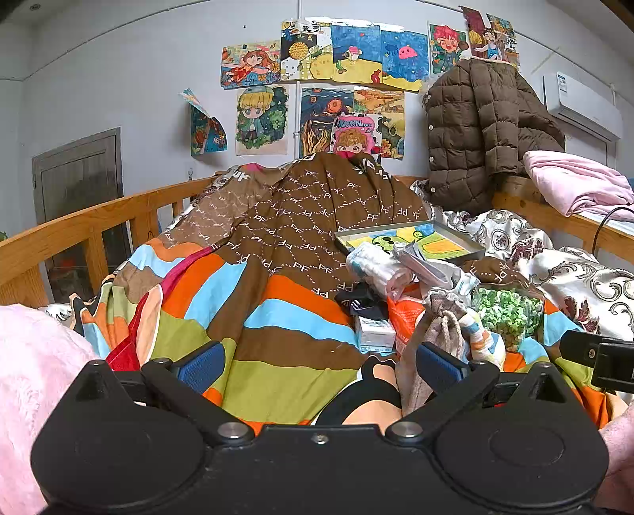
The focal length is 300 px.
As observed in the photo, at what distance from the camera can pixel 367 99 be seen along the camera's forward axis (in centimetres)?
130.6

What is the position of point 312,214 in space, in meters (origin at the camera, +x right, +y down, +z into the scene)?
(-0.025, -0.171, 0.851)

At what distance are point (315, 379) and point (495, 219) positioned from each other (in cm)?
80.3

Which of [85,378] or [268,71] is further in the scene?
[268,71]

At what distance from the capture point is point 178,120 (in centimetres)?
130.4

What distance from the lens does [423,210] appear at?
3.128 ft

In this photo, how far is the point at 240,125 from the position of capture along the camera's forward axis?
4.392 ft

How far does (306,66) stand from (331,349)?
4.665 ft

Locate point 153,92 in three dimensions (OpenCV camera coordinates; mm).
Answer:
(-930, -1004, 1228)

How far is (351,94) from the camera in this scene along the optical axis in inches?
51.01

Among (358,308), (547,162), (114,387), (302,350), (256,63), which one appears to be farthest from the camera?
(256,63)

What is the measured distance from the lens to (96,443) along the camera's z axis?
43 millimetres

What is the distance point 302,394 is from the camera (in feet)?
1.051

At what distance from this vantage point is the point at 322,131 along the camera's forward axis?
1364 mm

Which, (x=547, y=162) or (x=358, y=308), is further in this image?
(x=547, y=162)

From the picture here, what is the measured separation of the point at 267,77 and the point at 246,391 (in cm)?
147.1

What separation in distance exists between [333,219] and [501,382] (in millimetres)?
834

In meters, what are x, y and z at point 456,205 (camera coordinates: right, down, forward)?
(0.531, -0.270, 1.068)

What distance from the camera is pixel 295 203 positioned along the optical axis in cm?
84.8

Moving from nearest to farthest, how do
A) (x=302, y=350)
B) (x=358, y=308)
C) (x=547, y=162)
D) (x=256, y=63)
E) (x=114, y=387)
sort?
(x=114, y=387) < (x=302, y=350) < (x=358, y=308) < (x=547, y=162) < (x=256, y=63)

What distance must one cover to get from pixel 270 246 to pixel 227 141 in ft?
2.920

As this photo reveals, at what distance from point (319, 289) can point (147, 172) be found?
1415 mm

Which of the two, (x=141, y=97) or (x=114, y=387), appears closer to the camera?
(x=114, y=387)
